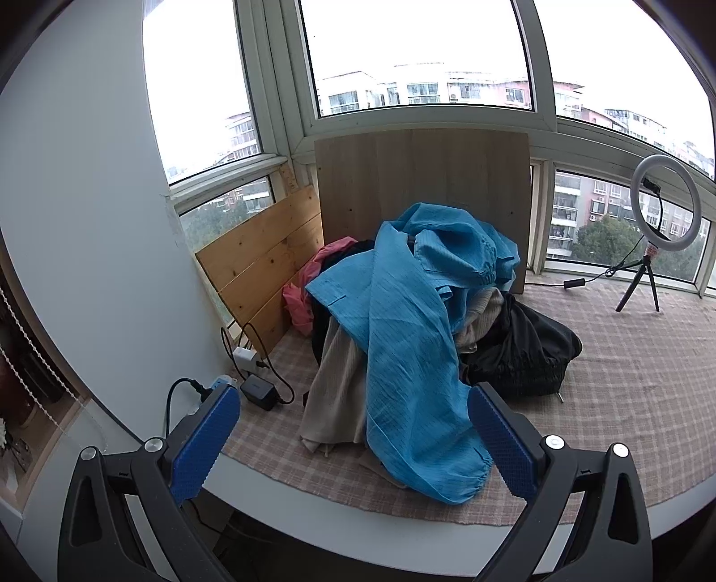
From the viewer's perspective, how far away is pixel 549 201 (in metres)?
0.54

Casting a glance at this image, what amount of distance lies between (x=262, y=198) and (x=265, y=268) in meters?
0.24

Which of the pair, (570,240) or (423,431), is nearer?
(423,431)

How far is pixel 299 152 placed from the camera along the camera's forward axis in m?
0.67

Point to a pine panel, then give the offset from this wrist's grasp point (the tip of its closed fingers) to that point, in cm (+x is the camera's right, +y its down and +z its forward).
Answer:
[264,260], offset (-19.5, -12.8, 44.7)

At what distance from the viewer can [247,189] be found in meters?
0.62

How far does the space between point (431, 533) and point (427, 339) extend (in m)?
0.26

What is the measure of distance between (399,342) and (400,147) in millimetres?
477

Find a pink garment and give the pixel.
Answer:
(299, 290)

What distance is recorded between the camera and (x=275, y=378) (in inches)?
19.86

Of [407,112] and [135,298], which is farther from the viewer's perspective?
[407,112]

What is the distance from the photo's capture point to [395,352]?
31.0 cm

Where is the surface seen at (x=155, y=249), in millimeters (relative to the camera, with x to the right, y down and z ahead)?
(-321, -86, 354)

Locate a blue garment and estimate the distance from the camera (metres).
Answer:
(403, 340), 0.316 metres

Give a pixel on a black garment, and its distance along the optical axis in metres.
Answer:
(524, 345), 0.374 metres

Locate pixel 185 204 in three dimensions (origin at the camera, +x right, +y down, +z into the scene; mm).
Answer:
(-316, -184, 420)

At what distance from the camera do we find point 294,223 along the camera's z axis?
0.67m

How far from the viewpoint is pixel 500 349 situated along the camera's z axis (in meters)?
0.39

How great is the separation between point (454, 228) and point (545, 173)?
0.38 metres

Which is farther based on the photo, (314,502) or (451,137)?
(451,137)

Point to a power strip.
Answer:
(222, 381)

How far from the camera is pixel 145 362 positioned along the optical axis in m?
0.34

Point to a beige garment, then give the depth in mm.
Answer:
(334, 385), 372 mm
